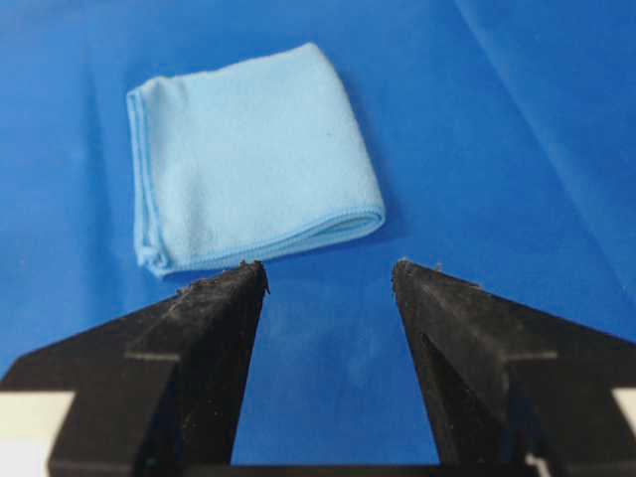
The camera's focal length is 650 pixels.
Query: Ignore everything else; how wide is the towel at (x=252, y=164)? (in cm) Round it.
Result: 14 cm
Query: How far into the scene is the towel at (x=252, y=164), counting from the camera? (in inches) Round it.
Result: 16 in
